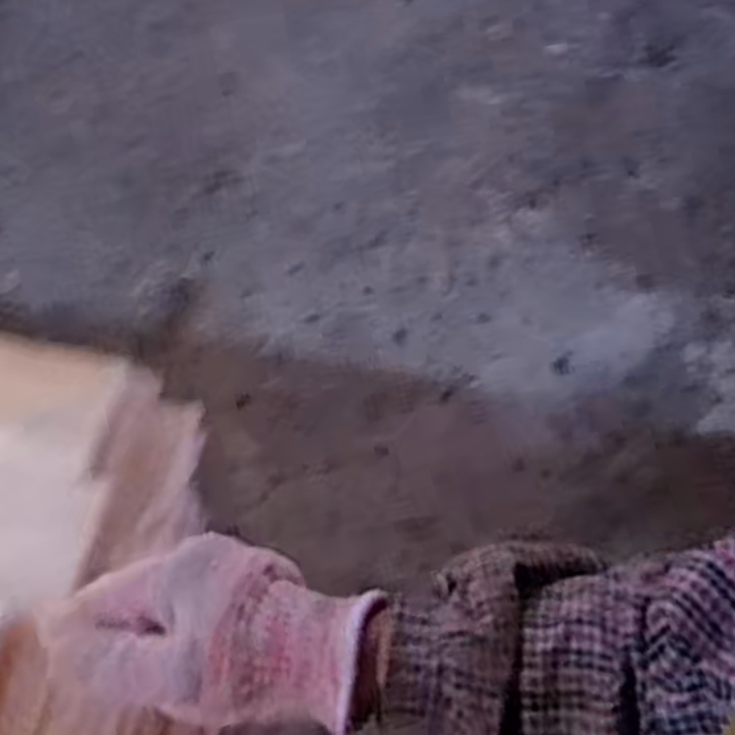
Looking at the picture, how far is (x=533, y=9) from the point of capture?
1.788 meters

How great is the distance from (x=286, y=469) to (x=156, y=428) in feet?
2.881

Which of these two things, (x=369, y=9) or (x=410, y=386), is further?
(x=369, y=9)

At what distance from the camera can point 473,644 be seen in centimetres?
41.9

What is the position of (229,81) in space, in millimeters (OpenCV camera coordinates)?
(-272, -560, 1773)

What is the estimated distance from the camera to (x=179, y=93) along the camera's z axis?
177.6cm

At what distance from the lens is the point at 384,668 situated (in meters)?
0.435

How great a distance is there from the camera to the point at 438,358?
1526mm

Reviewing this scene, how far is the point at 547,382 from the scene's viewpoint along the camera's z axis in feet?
5.075

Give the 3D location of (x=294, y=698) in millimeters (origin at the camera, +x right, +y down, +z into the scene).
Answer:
(-31, 138, 430)

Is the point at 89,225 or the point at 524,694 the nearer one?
the point at 524,694

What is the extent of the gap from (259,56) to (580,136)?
649 mm

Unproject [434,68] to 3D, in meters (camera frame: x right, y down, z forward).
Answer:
(0.128, -0.574, 1.722)

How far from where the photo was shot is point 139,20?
6.066ft

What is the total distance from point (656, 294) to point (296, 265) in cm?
60.7

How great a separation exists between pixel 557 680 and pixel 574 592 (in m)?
0.038

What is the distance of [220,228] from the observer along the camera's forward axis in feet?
5.286

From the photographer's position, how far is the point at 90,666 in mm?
438

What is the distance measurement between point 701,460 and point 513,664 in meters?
1.161

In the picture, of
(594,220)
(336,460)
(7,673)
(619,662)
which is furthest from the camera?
(594,220)

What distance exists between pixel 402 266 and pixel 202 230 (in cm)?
35.5

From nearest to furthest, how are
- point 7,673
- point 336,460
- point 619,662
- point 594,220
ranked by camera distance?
point 619,662
point 7,673
point 336,460
point 594,220

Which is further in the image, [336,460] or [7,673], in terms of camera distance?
[336,460]
